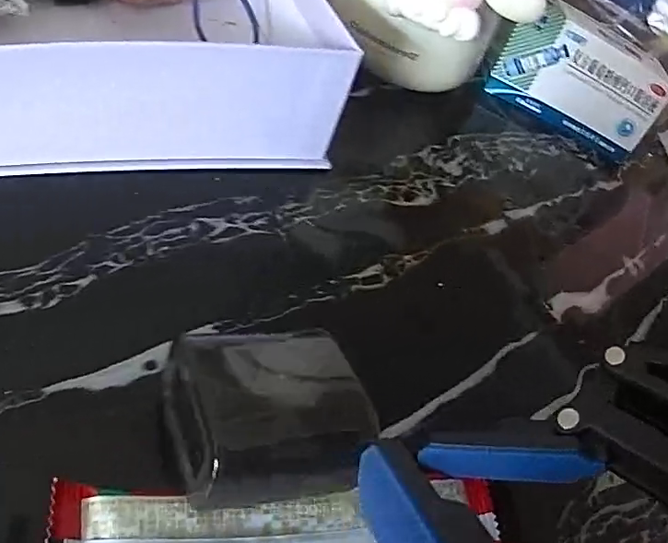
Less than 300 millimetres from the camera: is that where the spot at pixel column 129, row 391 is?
Yep.
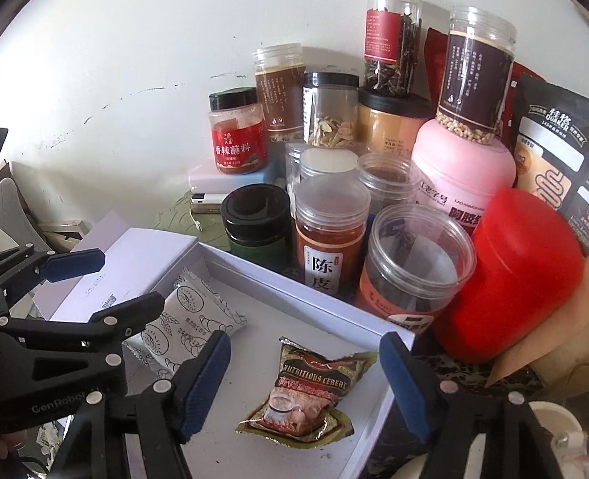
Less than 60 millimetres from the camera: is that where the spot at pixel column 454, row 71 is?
Nope.
